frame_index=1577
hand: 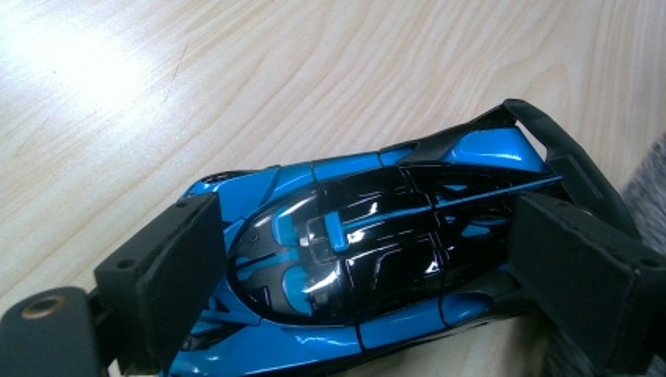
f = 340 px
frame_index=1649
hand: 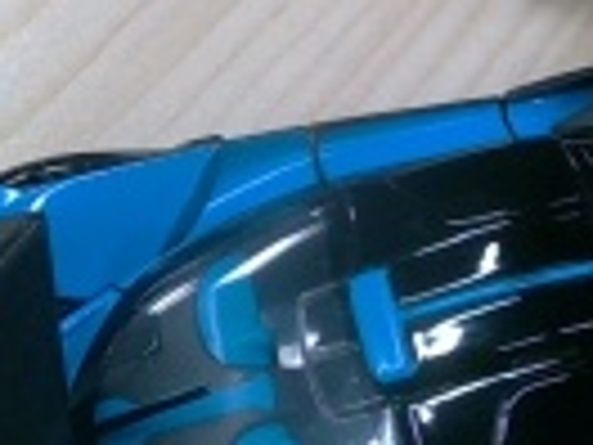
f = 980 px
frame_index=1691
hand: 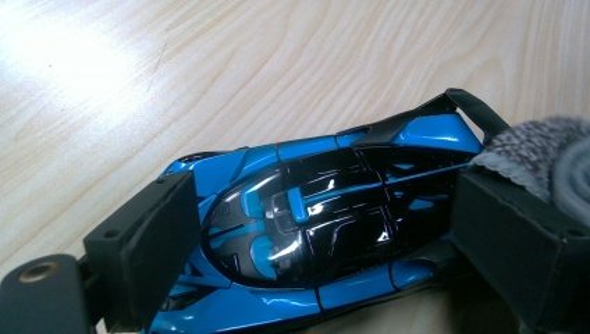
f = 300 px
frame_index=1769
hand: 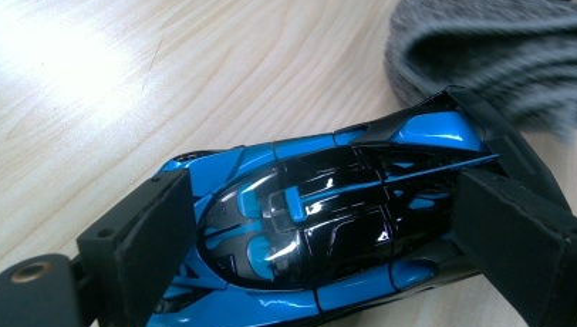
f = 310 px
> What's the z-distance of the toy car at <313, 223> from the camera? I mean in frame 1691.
~0.093 meters.
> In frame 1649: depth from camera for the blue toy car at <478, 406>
~0.092 meters.
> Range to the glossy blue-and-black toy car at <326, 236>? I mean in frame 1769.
~0.092 meters.
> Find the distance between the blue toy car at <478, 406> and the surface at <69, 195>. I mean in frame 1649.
~0.052 meters.
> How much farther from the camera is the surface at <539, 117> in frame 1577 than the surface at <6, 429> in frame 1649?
0.037 meters.
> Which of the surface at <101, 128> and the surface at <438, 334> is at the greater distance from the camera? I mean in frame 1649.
The surface at <101, 128>.
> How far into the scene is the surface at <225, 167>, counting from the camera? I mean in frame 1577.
~0.144 meters.
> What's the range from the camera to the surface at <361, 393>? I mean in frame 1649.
~0.094 meters.
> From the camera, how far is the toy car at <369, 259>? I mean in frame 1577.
~0.092 meters.
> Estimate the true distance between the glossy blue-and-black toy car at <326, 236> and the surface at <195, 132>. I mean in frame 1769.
~0.089 meters.
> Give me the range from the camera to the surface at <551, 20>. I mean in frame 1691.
~0.213 meters.
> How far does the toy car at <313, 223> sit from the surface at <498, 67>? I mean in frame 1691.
~0.170 meters.
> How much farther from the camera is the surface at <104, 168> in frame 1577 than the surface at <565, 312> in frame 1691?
0.084 meters.
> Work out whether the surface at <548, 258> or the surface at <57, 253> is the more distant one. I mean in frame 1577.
The surface at <57, 253>.
